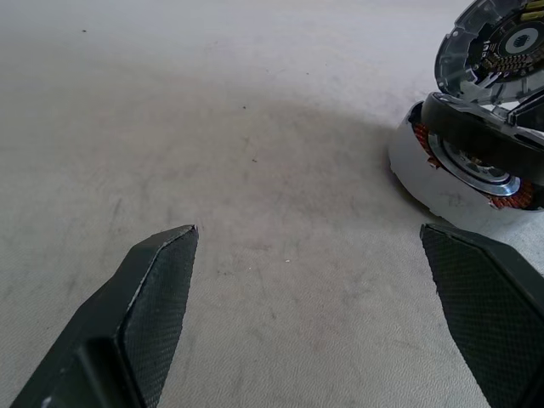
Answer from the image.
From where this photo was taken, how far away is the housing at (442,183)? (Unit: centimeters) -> Depth: 15.9 centimeters.
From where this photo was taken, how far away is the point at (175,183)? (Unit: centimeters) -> Depth: 14.6 centimeters.
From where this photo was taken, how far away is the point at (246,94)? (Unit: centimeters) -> Depth: 20.3 centimeters.
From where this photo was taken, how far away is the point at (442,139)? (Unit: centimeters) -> Depth: 17.5 centimeters.
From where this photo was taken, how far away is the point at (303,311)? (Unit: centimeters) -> Depth: 12.1 centimeters.
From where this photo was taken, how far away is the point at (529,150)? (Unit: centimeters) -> Depth: 13.8 centimeters.
